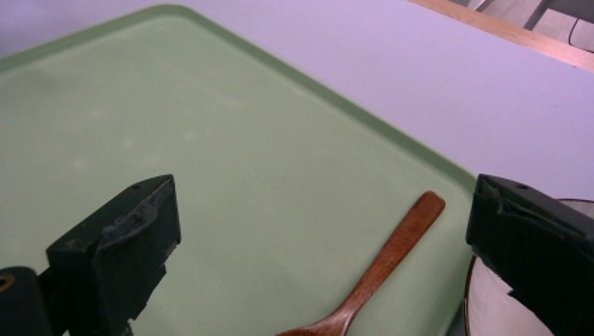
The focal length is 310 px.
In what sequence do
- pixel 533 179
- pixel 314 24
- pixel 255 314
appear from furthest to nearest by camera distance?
1. pixel 314 24
2. pixel 533 179
3. pixel 255 314

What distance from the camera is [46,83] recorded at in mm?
256

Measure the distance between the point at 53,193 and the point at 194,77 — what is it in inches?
5.51

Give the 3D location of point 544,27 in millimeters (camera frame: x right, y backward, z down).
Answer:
(1307, -1596, -741)

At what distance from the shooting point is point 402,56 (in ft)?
1.047

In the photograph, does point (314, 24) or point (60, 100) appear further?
point (314, 24)

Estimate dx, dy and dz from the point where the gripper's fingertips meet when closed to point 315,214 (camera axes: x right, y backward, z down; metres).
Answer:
(0.004, -0.084, 0.024)

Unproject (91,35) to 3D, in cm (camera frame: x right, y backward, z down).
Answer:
(-20.0, -29.5, -12.9)

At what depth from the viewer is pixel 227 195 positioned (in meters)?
0.201

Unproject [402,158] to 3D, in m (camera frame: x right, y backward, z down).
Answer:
(0.080, -0.229, -0.007)

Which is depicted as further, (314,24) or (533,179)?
(314,24)

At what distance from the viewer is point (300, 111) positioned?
0.253 metres

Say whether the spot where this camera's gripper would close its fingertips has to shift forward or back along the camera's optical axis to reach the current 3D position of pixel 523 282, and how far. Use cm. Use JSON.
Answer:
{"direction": "back", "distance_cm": 4.0}

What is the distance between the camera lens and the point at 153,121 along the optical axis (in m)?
0.236

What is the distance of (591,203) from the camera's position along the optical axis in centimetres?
18.0

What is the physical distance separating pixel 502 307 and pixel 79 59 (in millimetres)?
375

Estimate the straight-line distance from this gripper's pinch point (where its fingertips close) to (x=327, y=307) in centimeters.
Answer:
8.5

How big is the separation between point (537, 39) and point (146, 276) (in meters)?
0.528

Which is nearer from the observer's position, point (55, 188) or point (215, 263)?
point (215, 263)

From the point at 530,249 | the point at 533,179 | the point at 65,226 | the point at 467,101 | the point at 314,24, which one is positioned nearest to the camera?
the point at 530,249

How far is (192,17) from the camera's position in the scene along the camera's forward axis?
0.327 metres

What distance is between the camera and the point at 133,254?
6.8 centimetres

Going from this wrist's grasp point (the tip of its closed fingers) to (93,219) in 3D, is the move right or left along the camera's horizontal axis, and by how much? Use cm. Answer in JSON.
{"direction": "left", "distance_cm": 5.3}

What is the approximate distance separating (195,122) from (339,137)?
4.47 inches

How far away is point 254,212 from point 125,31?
0.829 ft

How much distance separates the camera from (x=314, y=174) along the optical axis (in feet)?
0.706

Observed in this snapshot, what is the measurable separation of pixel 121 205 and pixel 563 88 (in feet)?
1.294
